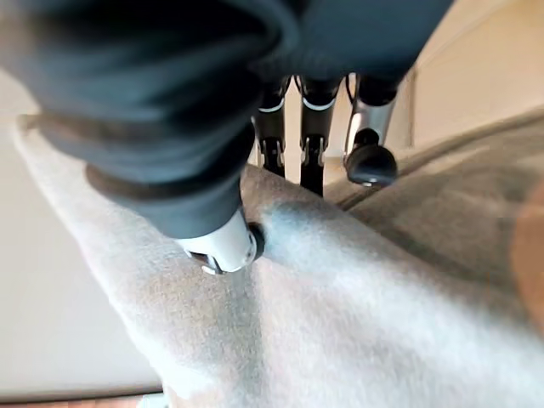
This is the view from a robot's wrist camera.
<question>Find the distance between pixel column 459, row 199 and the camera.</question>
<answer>12.2 cm</answer>
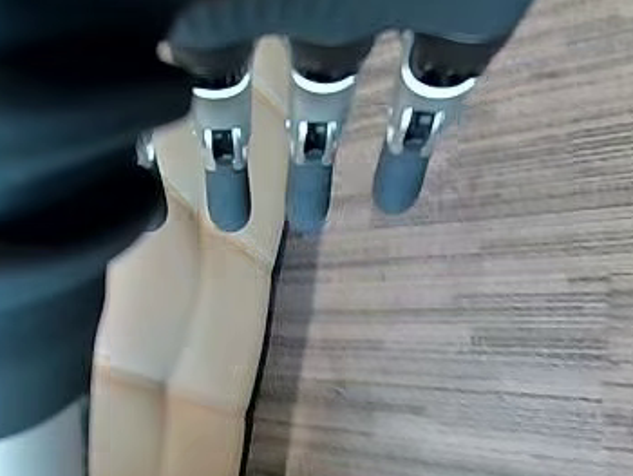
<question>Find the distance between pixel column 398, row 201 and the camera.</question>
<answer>18.9 cm</answer>
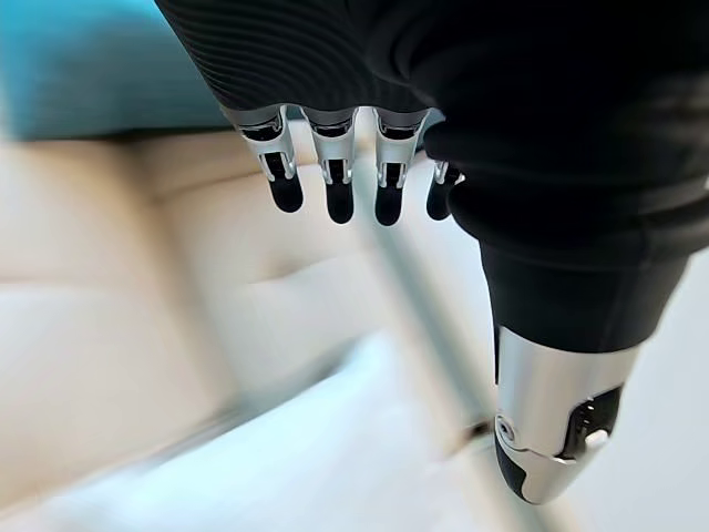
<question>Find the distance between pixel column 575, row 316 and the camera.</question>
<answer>5.6 cm</answer>
